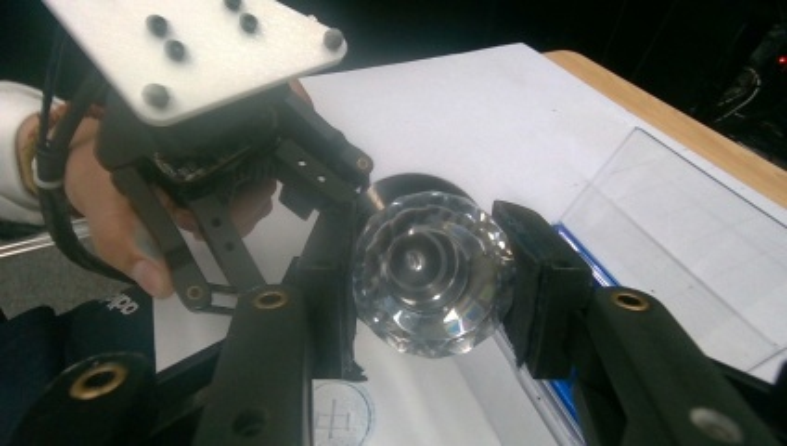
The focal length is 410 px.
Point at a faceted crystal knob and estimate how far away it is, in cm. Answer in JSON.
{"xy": [433, 262], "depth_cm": 8.7}
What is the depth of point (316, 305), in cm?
7.5
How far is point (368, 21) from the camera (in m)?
1.021
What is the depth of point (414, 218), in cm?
8.6
